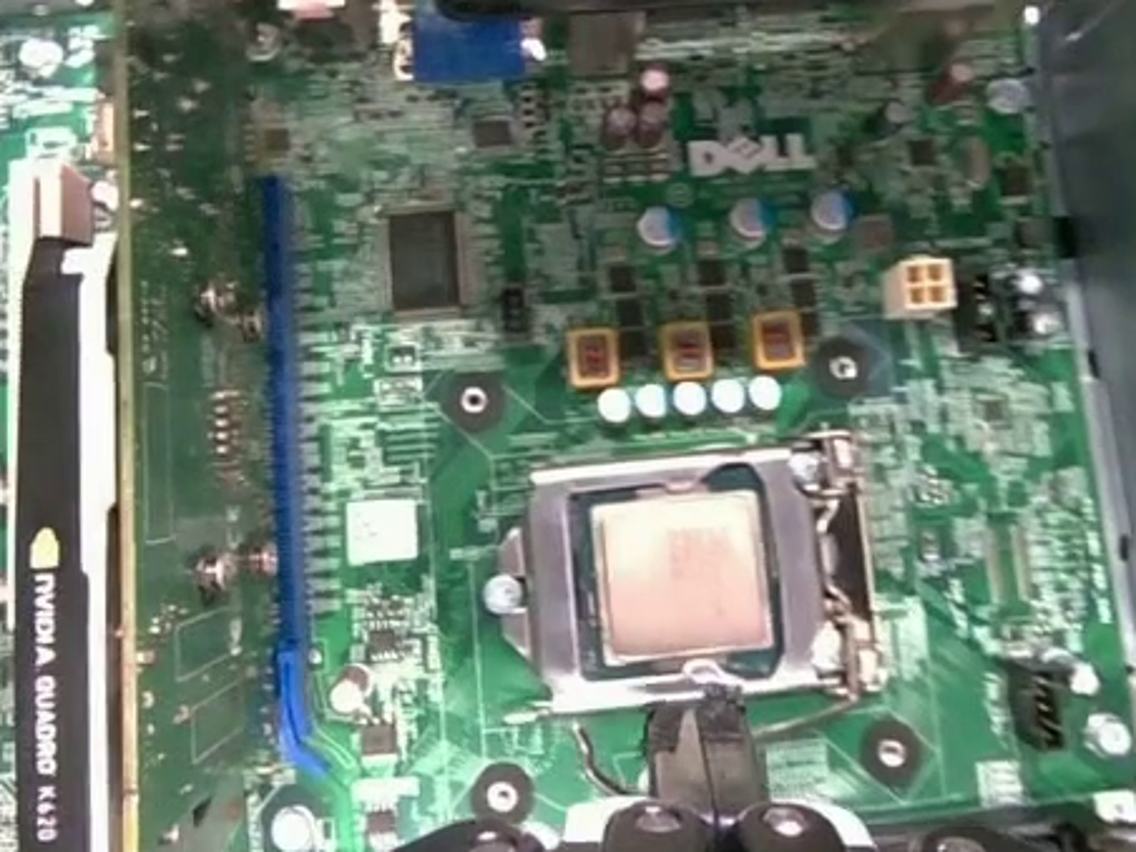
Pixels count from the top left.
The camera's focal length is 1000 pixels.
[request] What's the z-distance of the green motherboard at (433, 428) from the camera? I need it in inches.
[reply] 7.7 in
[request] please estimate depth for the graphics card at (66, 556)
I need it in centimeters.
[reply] 12.1 cm
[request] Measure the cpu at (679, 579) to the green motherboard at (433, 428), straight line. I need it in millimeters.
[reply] 56 mm
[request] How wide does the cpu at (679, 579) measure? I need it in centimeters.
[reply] 3.2 cm
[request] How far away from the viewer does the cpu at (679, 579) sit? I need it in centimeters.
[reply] 19.0 cm
